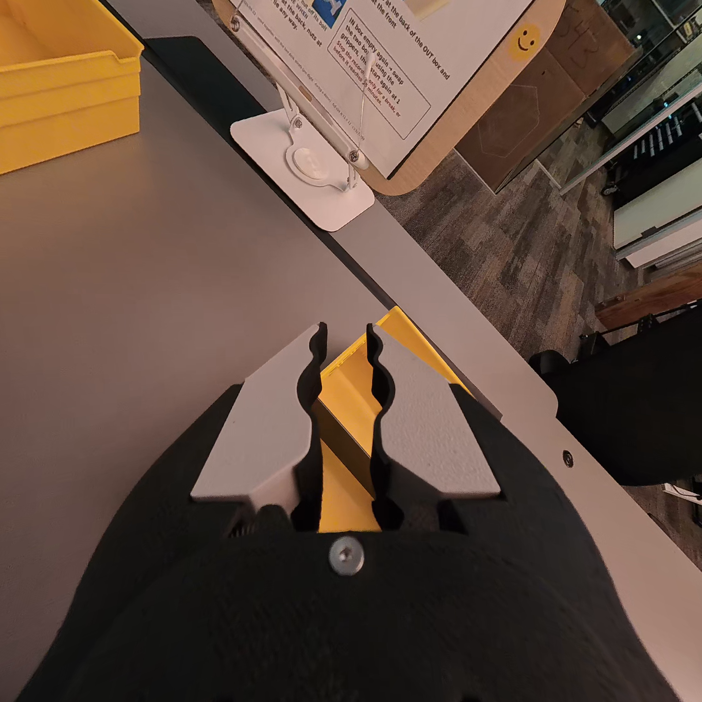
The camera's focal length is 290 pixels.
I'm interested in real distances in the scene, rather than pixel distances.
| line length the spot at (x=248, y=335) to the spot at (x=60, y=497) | 218 mm. |
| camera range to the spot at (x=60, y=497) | 247 mm. |
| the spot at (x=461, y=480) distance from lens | 66 mm. |
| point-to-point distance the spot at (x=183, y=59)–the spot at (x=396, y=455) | 678 mm. |
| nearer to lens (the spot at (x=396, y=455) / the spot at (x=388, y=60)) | The spot at (x=396, y=455). |
